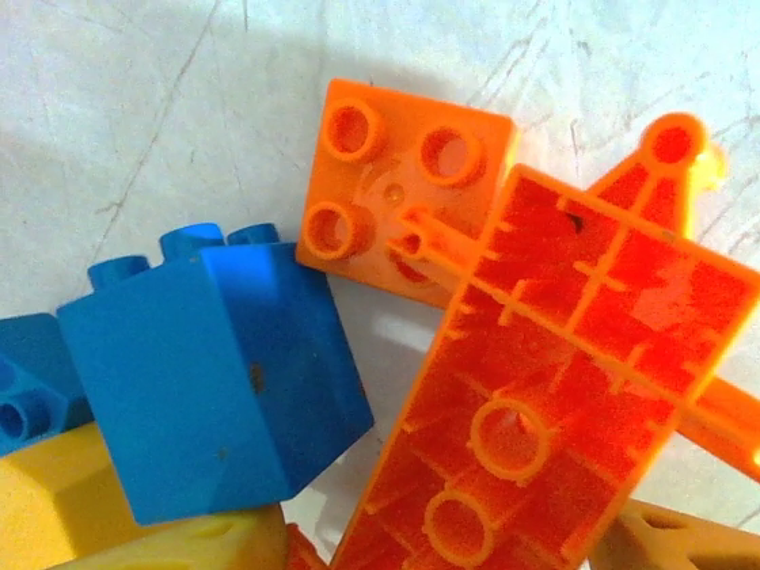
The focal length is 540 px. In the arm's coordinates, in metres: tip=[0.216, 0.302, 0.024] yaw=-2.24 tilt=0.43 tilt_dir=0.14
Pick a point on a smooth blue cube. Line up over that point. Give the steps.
Smooth blue cube: pixel (219, 368)
Spot straight below the gripper: (436, 528)
Gap right in the image: about -0.026 m
Gap up in the image: about 0.032 m
Image right, in the arm's axes = (cos(yaw), sin(yaw)) = (cos(-2.24), sin(-2.24)) = (-0.620, -0.784)
Image up, in the arm's axes = (-sin(yaw), cos(yaw)) = (0.784, -0.620)
Move = gap right * image right + gap up * image up = -0.026 * (-0.620, -0.784) + 0.032 * (0.784, -0.620) = (0.041, 0.001) m
New position = tip + move = (0.216, 0.302) + (0.041, 0.001) = (0.257, 0.303) m
Length of the move = sqrt(0.041^2 + 0.001^2) = 0.041 m
Already lined up (within 0.02 m)? 0.041 >= 0.02, so no
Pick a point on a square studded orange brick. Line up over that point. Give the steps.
Square studded orange brick: pixel (405, 168)
Spot straight below the gripper: (436, 528)
Gap right in the image: about -0.006 m
Gap up in the image: about 0.060 m
Image right, in the arm's axes = (cos(yaw), sin(yaw)) = (cos(-2.24), sin(-2.24)) = (-0.620, -0.784)
Image up, in the arm's axes = (-sin(yaw), cos(yaw)) = (0.784, -0.620)
Move = gap right * image right + gap up * image up = -0.006 * (-0.620, -0.784) + 0.060 * (0.784, -0.620) = (0.051, -0.032) m
New position = tip + move = (0.216, 0.302) + (0.051, -0.032) = (0.267, 0.270) m
Length of the move = sqrt(0.051^2 + (-0.032)^2) = 0.060 m
Already lined up (within 0.02 m)? 0.060 >= 0.02, so no
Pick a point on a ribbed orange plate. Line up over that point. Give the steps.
Ribbed orange plate: pixel (543, 409)
Spot straight below the gripper: (436, 528)
Gap right in the image: about 0.019 m
Gap up in the image: about 0.028 m
Image right, in the arm's axes = (cos(yaw), sin(yaw)) = (cos(-2.24), sin(-2.24)) = (-0.620, -0.784)
Image up, in the arm's axes = (-sin(yaw), cos(yaw)) = (0.784, -0.620)
Move = gap right * image right + gap up * image up = 0.019 * (-0.620, -0.784) + 0.028 * (0.784, -0.620) = (0.010, -0.032) m
New position = tip + move = (0.216, 0.302) + (0.010, -0.032) = (0.226, 0.270) m
Length of the move = sqrt(0.010^2 + (-0.032)^2) = 0.034 m
Already lined up (within 0.02 m)? 0.034 >= 0.02, so no
